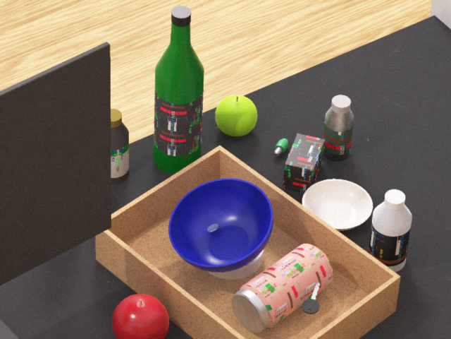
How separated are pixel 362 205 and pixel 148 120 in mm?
1256

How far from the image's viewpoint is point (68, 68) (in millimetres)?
2472

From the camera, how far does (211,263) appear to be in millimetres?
2831

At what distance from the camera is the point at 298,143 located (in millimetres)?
2996

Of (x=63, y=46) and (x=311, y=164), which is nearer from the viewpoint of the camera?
(x=311, y=164)

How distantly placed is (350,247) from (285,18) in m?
1.68

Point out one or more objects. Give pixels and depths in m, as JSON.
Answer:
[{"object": "bottle", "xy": [338, 129], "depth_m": 3.001}]

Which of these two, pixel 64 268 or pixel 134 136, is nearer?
pixel 64 268

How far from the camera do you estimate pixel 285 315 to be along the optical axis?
275.9 cm

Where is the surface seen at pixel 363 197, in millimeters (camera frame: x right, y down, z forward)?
(218, 44, 2964)

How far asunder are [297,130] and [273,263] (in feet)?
1.01

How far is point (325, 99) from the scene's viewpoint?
3.16m

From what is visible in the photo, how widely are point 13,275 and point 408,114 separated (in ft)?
2.66

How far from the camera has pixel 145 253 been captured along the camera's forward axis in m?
2.88

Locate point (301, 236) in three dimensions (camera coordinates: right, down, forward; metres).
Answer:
(0.117, 0.102, 2.894)

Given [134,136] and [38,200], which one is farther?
[134,136]

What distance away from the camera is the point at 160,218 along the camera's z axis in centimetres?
292.9

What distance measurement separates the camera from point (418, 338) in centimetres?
278.0
